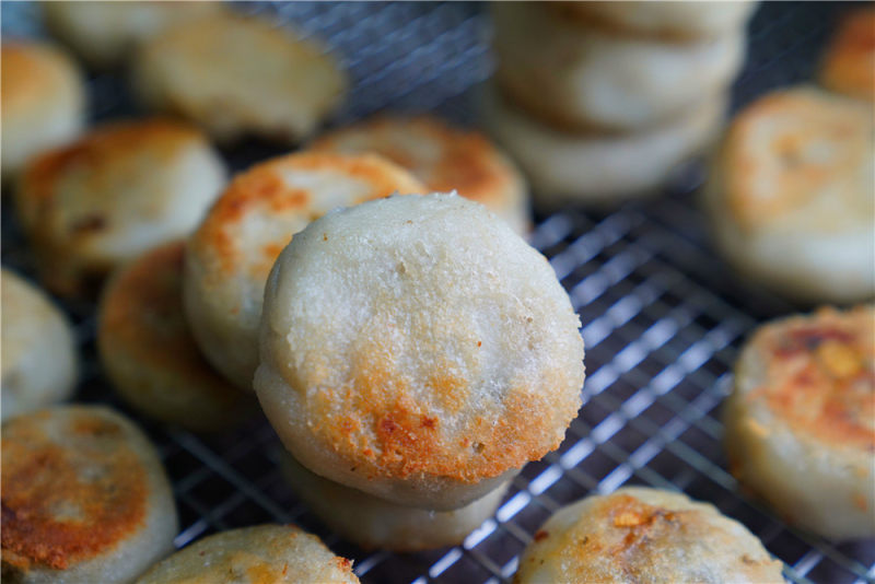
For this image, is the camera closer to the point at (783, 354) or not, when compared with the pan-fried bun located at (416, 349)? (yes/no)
no
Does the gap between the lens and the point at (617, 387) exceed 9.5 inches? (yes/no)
yes
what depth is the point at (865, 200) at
15.8 inches
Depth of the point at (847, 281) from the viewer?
15.5 inches
